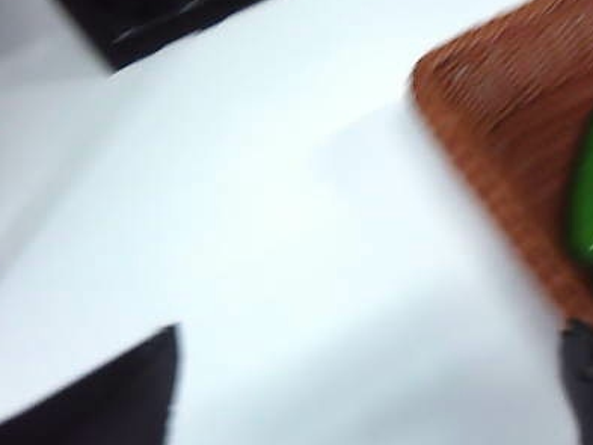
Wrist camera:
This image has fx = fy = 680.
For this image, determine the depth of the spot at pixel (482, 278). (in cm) It's 38.6 cm away.
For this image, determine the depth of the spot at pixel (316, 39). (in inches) Roughly 20.0 in from the viewpoint.
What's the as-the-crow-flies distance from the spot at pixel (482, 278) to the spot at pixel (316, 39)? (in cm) Estimated: 22.8 cm.
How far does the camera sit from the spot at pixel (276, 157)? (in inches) 18.4 in.
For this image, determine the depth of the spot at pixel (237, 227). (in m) Around 0.449 m.
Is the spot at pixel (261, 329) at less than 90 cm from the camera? yes
